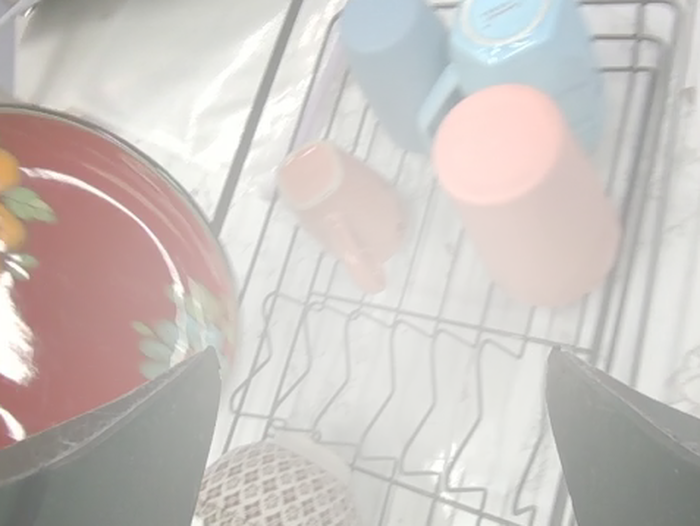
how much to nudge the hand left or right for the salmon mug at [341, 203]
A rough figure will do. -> left 1 in
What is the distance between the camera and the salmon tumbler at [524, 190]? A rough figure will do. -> 10 in
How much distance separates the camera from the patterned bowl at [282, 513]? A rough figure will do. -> 11 in
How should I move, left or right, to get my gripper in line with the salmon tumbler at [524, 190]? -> right
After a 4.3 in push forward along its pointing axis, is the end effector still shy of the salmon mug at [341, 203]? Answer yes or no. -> yes
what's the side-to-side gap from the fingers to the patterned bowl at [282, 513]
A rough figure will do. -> left 2 in
